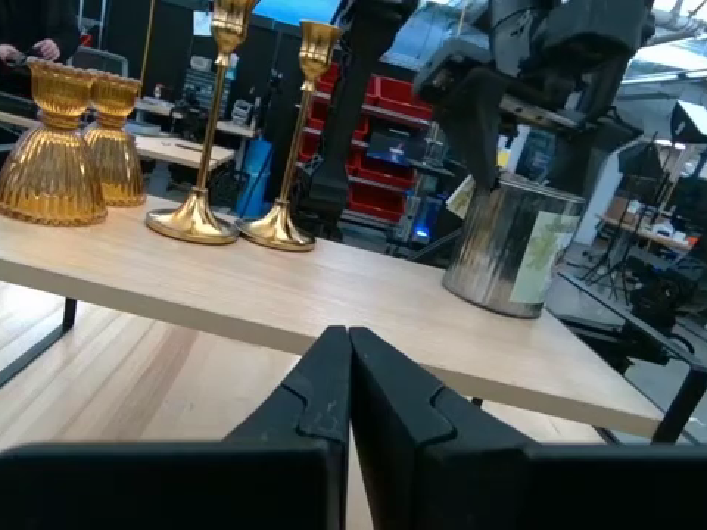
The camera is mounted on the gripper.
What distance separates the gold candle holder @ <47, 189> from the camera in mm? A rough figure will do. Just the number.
288
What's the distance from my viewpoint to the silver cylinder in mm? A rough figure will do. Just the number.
324
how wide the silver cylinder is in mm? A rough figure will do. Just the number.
67
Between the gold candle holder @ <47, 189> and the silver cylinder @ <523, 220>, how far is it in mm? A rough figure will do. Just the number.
308
